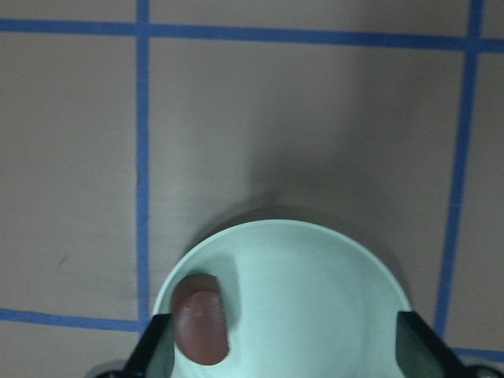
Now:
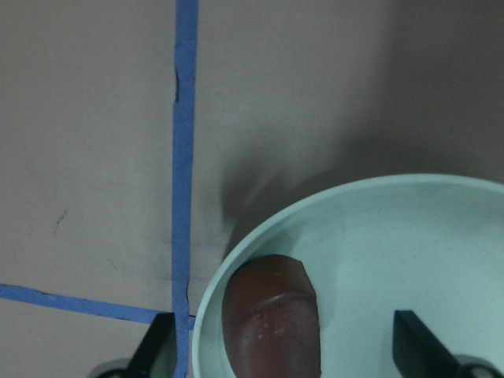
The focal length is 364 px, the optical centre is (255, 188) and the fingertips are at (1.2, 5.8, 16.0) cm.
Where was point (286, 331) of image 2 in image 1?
[203, 314]
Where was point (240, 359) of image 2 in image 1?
[177, 332]
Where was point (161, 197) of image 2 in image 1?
[129, 242]
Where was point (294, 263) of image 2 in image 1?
[211, 277]
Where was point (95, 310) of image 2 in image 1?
[84, 324]
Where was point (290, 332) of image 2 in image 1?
[205, 314]
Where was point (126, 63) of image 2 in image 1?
[106, 164]
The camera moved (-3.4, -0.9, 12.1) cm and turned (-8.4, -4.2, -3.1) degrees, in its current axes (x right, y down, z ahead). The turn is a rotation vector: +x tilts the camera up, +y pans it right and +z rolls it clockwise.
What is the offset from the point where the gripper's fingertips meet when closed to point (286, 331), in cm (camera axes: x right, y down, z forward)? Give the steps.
In image 1: (203, 314)
Lens distortion: small
Corrected for the turn = (203, 314) rotated by (8.4, 4.2, 3.1) degrees = (226, 254)
Parallax in y = 254 - 331 = -77 px
Pixels from centre = 254 - 188 = 66 px
Depth = (focal length * move down - pixels from centre * move ahead) / parallax = (364 * (-0.9) - 66 * 12.1) / (-77) = (-327.6 - 798.6) / (-77) = -1126.2 / (-77) = 14.6 cm
Right of the camera = (x - centre x) * depth / focal length = (286 - 255) * 14.6 / 364 = 1.2 cm
Down from the camera = (y - centre y) * depth / focal length = (331 - 188) * 14.6 / 364 = 5.7 cm
From the fingertips = (right, down, depth) - fingertips = (1.2, 5.7, 14.6) - (1.2, 5.8, 16.0) = (0.0, -0.1, -1.4) cm
Is that point where the fingertips would close? yes
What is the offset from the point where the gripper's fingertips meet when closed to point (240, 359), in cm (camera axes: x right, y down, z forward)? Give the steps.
In image 1: (177, 332)
Lens distortion: small
Corrected for the turn = (177, 332) rotated by (8.4, 4.2, 3.1) degrees = (202, 268)
Parallax in y = 268 - 359 = -91 px
Pixels from centre = 268 - 188 = 80 px
Depth = (focal length * move down - pixels from centre * move ahead) / parallax = (364 * (-0.9) - 80 * 12.1) / (-91) = (-327.6 - 968) / (-91) = -1295.6 / (-91) = 14.2 cm
Right of the camera = (x - centre x) * depth / focal length = (240 - 255) * 14.2 / 364 = -0.6 cm
Down from the camera = (y - centre y) * depth / focal length = (359 - 188) * 14.2 / 364 = 6.7 cm
From the fingertips = (right, down, depth) - fingertips = (-0.6, 6.7, 14.2) - (1.2, 5.8, 16.0) = (-1.8, 0.9, -1.8) cm
Is that point where the fingertips would close? yes
